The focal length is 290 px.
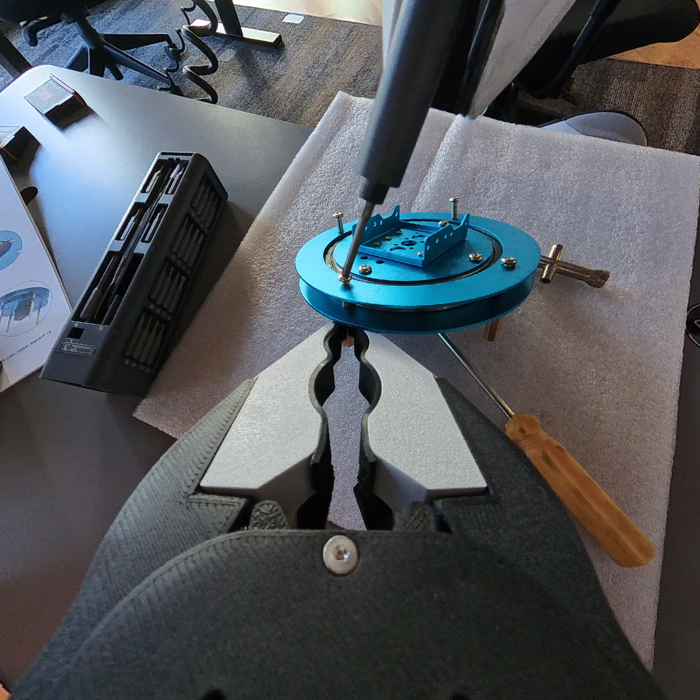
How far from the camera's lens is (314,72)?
1439mm

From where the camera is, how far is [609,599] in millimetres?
130

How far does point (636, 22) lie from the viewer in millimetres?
621

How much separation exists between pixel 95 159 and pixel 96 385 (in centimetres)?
25.7

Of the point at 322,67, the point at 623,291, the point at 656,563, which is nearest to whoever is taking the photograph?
the point at 656,563

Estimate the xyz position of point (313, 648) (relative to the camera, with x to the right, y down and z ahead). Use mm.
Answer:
(-5, 41, 41)

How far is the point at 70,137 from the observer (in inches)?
11.57

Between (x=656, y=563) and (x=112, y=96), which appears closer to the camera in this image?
(x=656, y=563)

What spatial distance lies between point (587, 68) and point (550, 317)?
182.7cm

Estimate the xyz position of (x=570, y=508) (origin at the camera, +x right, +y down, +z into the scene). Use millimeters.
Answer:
(101, 72, 135)

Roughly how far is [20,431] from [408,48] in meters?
0.288

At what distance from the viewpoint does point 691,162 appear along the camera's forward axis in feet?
0.669

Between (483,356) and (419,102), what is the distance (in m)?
0.130

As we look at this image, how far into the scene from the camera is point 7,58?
0.930 meters

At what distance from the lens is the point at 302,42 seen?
1.532m

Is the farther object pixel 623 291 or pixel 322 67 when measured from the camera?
pixel 322 67

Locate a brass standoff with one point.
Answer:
(347,339)

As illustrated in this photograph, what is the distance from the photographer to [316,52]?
4.899 feet
